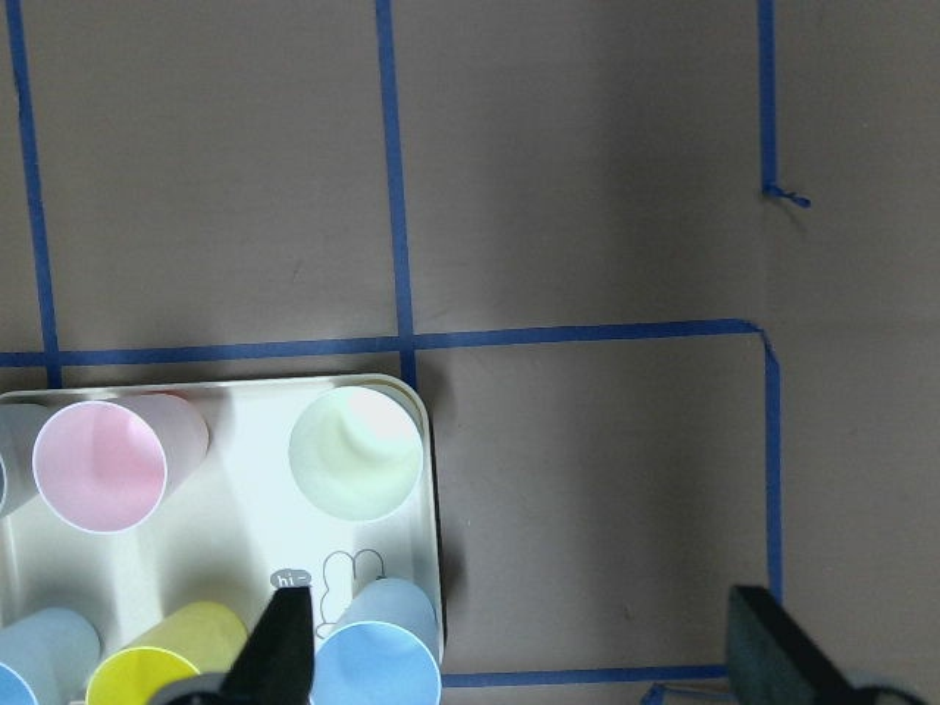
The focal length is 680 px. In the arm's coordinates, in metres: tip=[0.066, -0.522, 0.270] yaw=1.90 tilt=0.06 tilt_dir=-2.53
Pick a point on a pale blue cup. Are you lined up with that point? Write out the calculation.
Pale blue cup: at (50, 649)
Going straight down, the gripper lands at: (503, 415)
Gap right in the image: about -0.290 m
Gap up in the image: about -0.139 m
Image right, in the arm's axes = (cos(yaw), sin(yaw)) = (cos(1.90), sin(1.90)) = (-0.323, 0.946)
Image up, in the arm's axes = (-sin(yaw), cos(yaw)) = (-0.946, -0.323)
Move = gap right * image right + gap up * image up = -0.290 * (-0.323, 0.946) + (-0.139) * (-0.946, -0.323) = (0.225, -0.229) m
Target = tip + move = (0.066, -0.522) + (0.225, -0.229) = (0.291, -0.751) m
Distance to move = sqrt(0.225^2 + (-0.229)^2) = 0.321 m
Lined up (within 0.02 m)? 0.321 >= 0.02, so no
